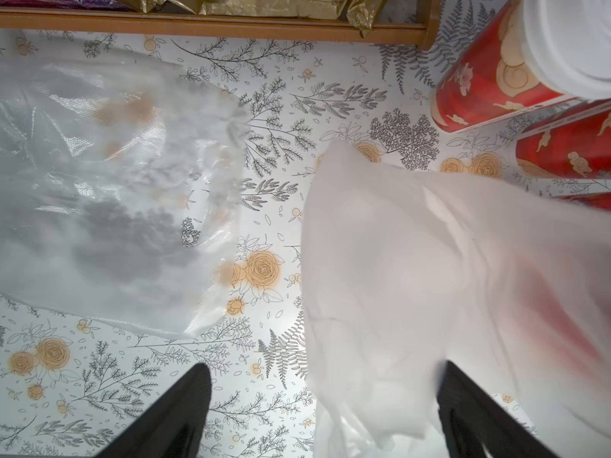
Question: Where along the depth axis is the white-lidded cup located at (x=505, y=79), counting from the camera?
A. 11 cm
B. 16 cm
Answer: B

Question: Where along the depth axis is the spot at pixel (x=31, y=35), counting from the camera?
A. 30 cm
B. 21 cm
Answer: A

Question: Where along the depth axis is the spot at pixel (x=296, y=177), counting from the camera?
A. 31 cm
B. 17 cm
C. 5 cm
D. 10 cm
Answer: A

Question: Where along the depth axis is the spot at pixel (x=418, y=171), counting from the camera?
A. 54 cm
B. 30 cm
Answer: B

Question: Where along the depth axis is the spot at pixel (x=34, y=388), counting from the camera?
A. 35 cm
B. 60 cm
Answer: A

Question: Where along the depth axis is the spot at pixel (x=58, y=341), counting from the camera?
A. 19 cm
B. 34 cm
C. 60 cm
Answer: B

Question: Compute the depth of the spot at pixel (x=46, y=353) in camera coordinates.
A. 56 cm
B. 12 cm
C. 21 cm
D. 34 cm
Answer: D

